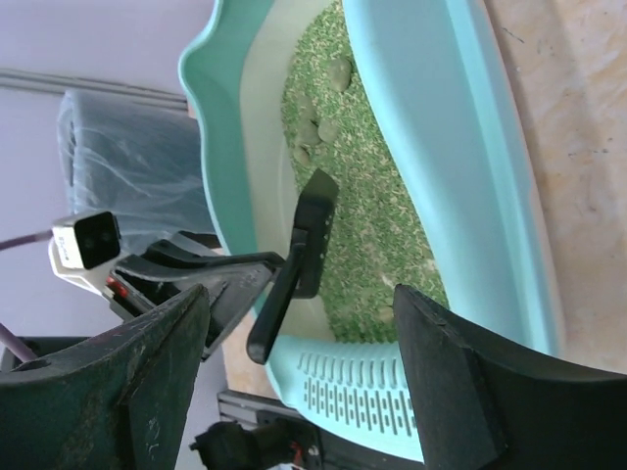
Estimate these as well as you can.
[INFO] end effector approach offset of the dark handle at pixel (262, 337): 0.012 metres
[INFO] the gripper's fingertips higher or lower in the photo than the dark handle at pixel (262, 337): higher
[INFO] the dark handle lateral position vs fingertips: 0.024 metres left
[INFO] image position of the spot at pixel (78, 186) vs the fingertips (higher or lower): higher
